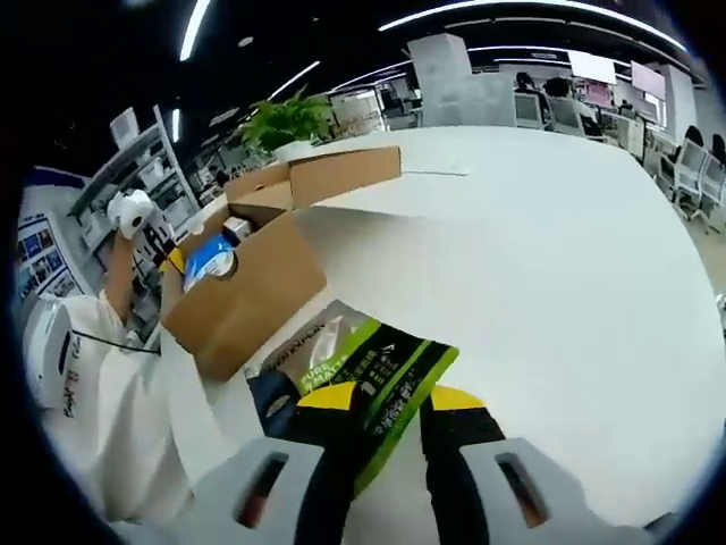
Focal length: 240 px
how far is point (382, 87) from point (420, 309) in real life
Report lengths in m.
approx. 5.930 meters
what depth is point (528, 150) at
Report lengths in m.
approx. 0.446 meters
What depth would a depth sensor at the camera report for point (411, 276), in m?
approx. 0.225 meters
